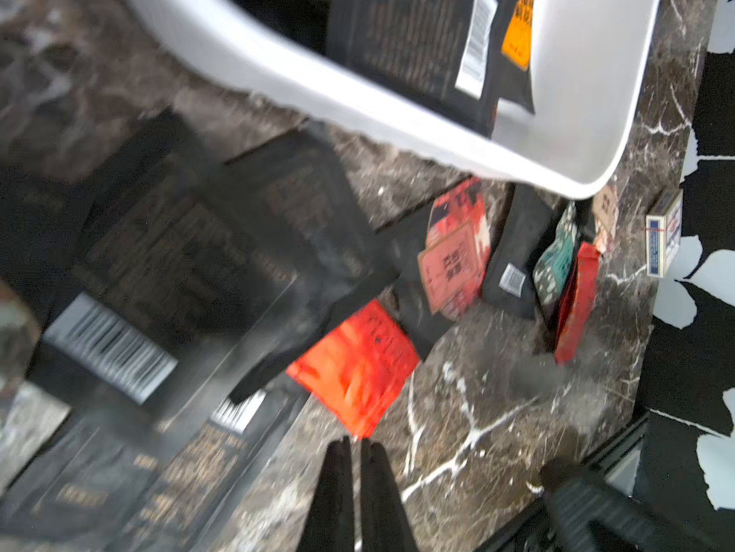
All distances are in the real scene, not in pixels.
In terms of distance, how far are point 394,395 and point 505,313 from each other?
0.122 m

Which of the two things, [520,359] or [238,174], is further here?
[520,359]

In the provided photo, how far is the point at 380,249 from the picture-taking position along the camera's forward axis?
174 millimetres

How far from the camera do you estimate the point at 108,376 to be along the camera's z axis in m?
0.112

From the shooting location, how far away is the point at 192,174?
0.382ft

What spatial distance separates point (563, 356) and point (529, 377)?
45 mm

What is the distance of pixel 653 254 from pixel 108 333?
549 millimetres

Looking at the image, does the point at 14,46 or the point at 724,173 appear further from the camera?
the point at 724,173

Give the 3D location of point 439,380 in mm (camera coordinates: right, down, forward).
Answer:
(49, 66, 229)

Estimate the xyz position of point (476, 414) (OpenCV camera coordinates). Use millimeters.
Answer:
(85, 100, 264)

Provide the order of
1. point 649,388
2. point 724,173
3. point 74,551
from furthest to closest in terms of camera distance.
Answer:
1. point 649,388
2. point 724,173
3. point 74,551

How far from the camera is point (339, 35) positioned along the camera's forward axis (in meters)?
0.105

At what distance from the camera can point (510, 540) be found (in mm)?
339

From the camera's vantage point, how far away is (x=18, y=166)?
0.310 feet

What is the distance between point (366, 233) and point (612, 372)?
0.445 m

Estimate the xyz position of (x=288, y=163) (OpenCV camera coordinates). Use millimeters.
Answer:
(-33, -44, 137)

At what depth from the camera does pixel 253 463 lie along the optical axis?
0.147m

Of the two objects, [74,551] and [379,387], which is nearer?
[74,551]

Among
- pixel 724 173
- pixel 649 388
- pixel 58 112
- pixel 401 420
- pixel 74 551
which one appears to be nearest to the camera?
pixel 58 112

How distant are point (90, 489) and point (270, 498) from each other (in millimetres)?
78

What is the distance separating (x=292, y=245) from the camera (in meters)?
0.132

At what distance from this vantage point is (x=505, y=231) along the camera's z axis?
231 mm

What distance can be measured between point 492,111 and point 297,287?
0.116m
